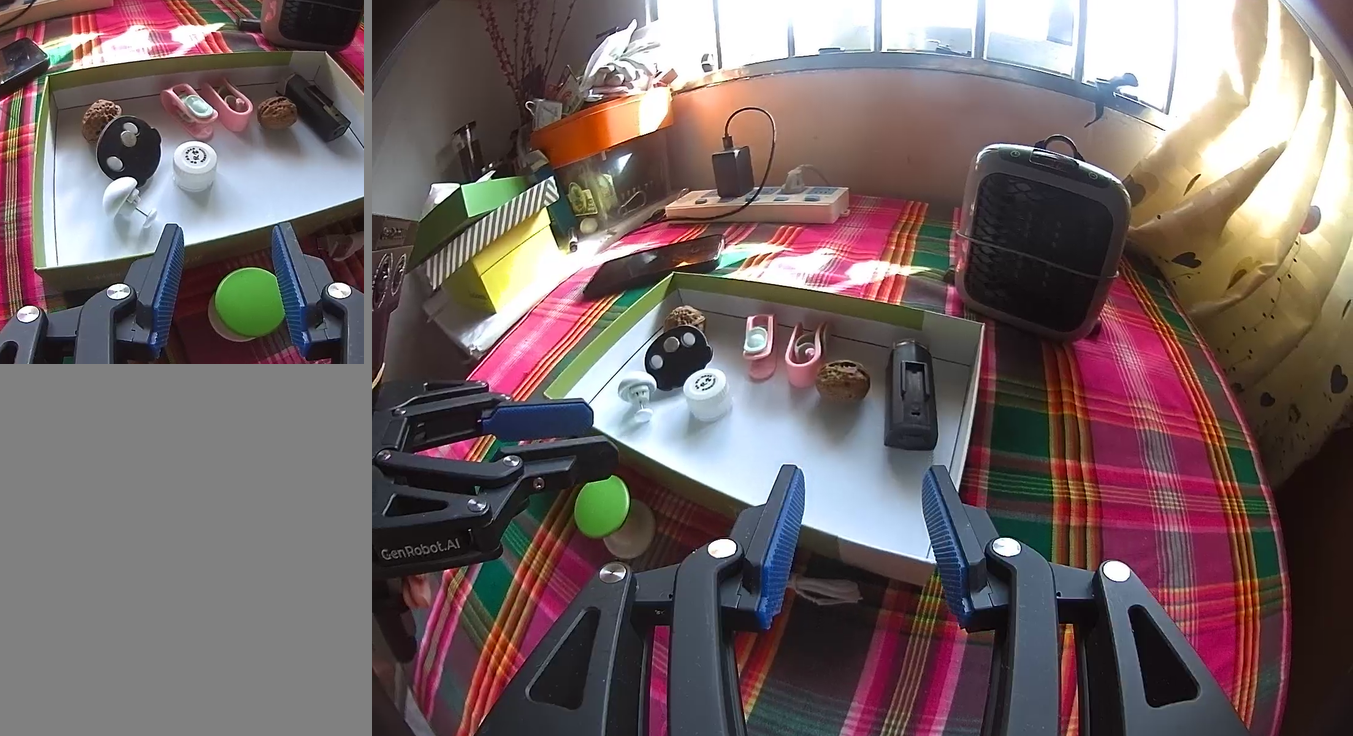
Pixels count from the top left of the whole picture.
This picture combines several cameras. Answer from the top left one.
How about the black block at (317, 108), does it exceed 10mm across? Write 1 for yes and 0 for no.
1

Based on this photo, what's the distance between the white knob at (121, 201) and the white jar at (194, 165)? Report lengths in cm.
Approximately 4.9cm.

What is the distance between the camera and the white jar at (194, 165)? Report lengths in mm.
182mm from the camera.

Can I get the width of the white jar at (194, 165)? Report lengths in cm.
About 2.6cm across.

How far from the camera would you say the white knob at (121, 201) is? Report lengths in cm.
Somewhere near 15.5cm.

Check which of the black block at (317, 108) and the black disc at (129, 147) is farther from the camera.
The black block is farther.

